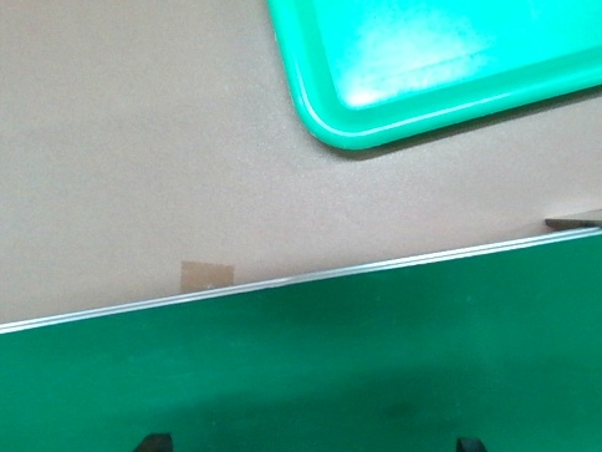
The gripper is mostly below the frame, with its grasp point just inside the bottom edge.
| gripper line to the green tray located at 394,55, vertical (wrist cam) (millimeters; positive means down) | -162 |
| end effector approach offset of the green tray located at 394,55 (millimeters) | 104 |
| the green tray located at 394,55 sideways correction (millimeters; count right as positive) | +35 |
